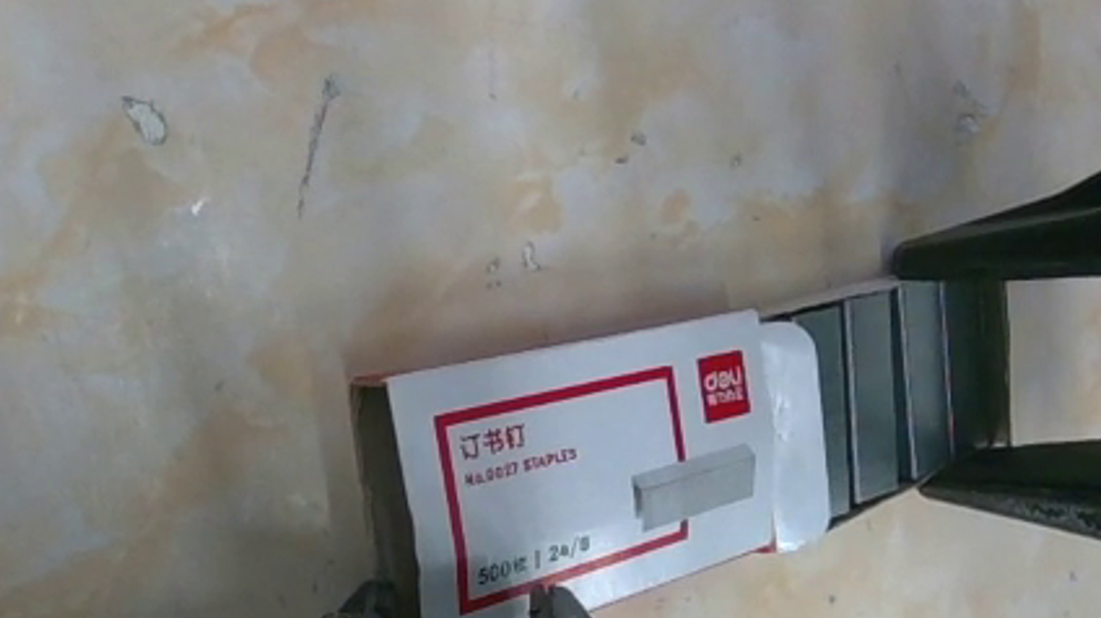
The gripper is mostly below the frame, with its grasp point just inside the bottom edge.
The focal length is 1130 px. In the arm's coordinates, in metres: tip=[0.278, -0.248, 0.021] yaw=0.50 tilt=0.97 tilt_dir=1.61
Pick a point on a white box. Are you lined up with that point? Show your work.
White box: pixel (567, 463)
Spot straight below the gripper: (459, 615)
Gap right in the image ≈ 0.016 m
Gap up in the image ≈ 0.020 m
Image right, in the arm's axes = (cos(yaw), sin(yaw)) = (cos(0.50), sin(0.50)) = (0.878, 0.479)
Image up, in the arm's axes = (-sin(yaw), cos(yaw)) = (-0.479, 0.878)
Move = gap right × image right + gap up × image up = 0.016 × (0.878, 0.479) + 0.020 × (-0.479, 0.878) = (0.004, 0.025) m
Target = tip + move = (0.278, -0.248) + (0.004, 0.025) = (0.282, -0.223) m
Distance to move = √(0.004² + 0.025²) = 0.025 m
Lined up (within 0.02 m)? 0.025 ≥ 0.02, so no
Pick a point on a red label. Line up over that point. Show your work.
Red label: pixel (720, 367)
Spot straight below the gripper: (459, 615)
Gap right in the image ≈ 0.046 m
Gap up in the image ≈ 0.034 m
Image right, in the arm's axes = (cos(yaw), sin(yaw)) = (cos(0.50), sin(0.50)) = (0.878, 0.479)
Image up, in the arm's axes = (-sin(yaw), cos(yaw)) = (-0.479, 0.878)
Move = gap right × image right + gap up × image up = 0.046 × (0.878, 0.479) + 0.034 × (-0.479, 0.878) = (0.024, 0.052) m
Target = tip + move = (0.278, -0.248) + (0.024, 0.052) = (0.302, -0.196) m
Distance to move = √(0.024² + 0.052²) = 0.057 m
Lined up already (within 0.02 m)? 0.057 ≥ 0.02, so no
